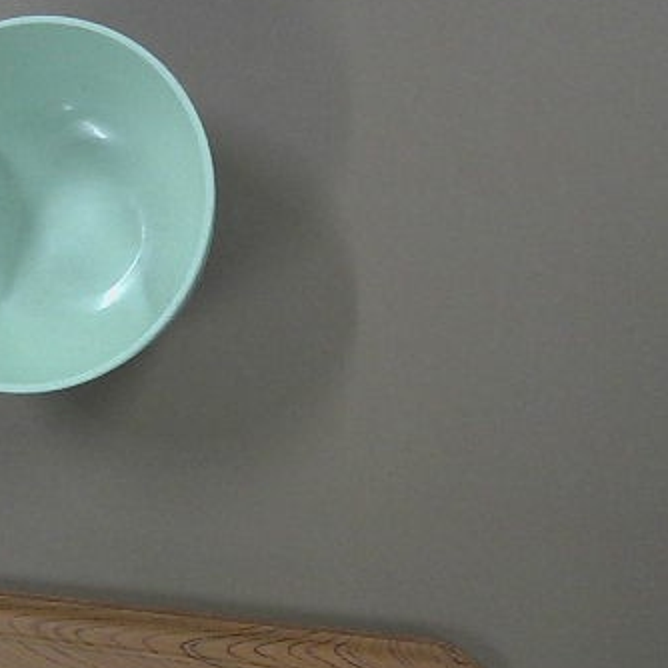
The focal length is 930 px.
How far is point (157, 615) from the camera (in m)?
0.353
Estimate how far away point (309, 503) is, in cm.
35.3
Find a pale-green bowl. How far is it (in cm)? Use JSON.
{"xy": [35, 193], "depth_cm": 38.0}
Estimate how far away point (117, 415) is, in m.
0.371
